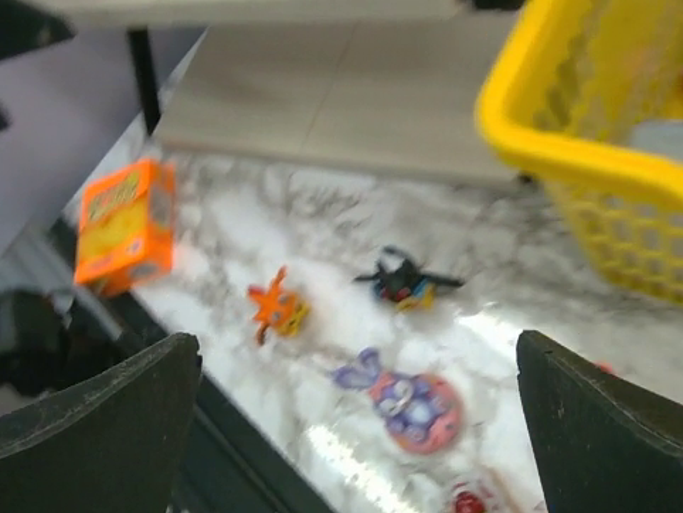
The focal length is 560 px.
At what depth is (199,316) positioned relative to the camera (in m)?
0.596

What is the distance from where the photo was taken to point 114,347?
0.624 m

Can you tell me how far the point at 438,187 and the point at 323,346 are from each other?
7.21 inches

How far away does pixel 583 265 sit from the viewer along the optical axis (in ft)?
1.425

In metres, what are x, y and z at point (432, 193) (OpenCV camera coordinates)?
(0.087, -0.059, 0.523)

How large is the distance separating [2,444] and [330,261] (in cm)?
47.0

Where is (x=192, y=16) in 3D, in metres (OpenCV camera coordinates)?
(-0.107, -0.173, 0.410)

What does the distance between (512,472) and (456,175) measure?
0.251 meters

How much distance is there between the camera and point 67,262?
73.7 centimetres

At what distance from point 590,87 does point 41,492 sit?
312mm

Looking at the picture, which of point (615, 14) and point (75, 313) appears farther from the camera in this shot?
point (75, 313)

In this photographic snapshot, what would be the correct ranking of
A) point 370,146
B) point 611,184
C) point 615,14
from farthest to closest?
1. point 370,146
2. point 615,14
3. point 611,184

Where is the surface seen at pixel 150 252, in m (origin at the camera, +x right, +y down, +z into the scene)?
(-0.206, -0.004, 0.618)

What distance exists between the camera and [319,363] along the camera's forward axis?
50.9 cm

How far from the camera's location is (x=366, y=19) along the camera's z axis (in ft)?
1.105

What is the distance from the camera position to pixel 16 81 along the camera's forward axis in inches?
27.54

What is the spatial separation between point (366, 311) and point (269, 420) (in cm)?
13.3

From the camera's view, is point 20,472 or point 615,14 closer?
point 20,472

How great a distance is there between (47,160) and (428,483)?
0.652 m

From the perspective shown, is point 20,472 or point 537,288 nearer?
point 20,472

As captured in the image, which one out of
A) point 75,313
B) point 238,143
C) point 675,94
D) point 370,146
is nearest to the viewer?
point 675,94

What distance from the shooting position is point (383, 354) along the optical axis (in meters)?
0.484

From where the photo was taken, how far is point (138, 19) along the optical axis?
0.443 m
